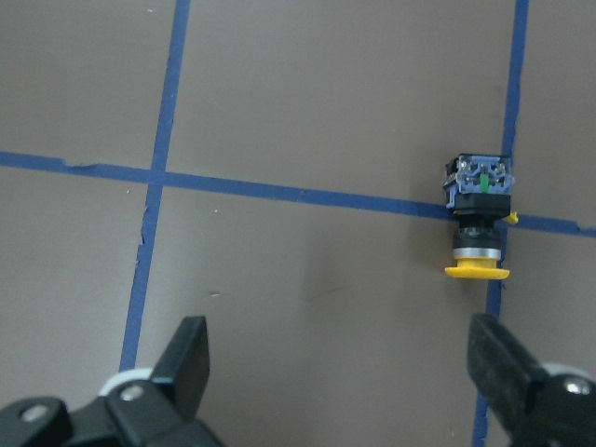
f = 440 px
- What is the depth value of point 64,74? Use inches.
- Roughly 11.1 in
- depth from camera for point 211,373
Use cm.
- Roughly 26.4 cm
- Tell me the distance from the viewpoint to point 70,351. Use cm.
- Roughly 26.0 cm
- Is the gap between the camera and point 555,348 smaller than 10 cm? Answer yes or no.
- No
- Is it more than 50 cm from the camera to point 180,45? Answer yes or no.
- No
